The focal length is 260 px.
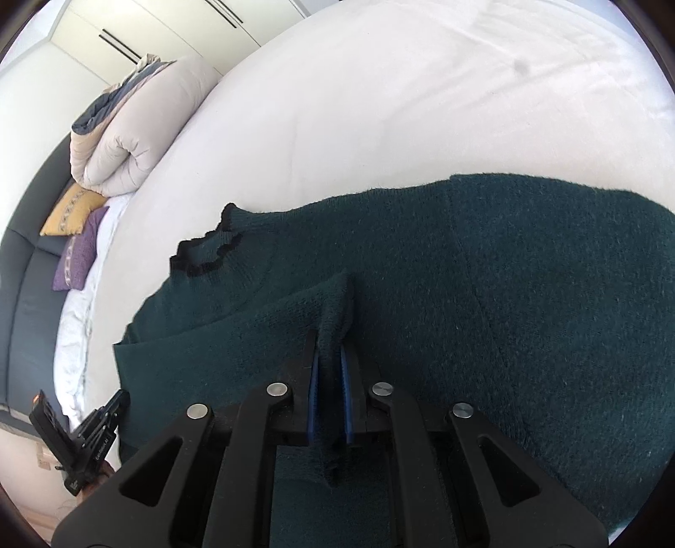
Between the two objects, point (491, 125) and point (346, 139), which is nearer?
point (491, 125)

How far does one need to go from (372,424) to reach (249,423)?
0.123 feet

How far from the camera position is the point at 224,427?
68mm

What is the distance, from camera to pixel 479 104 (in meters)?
0.171

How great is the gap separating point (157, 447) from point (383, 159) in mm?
237

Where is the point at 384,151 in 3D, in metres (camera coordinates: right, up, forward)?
(0.051, 0.111, 0.210)

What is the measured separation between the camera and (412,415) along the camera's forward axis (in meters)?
0.070

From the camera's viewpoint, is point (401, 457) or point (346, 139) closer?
point (401, 457)

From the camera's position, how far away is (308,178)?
9.74 inches

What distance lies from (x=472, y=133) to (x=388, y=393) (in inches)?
8.05

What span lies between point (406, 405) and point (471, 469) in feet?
0.106

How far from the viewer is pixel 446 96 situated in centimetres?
19.7

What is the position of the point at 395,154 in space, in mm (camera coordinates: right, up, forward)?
(59, 105, 202)

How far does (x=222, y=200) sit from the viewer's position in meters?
0.326

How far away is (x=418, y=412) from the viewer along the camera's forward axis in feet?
0.232

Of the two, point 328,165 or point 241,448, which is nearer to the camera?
point 241,448

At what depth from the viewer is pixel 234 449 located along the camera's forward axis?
0.055 m
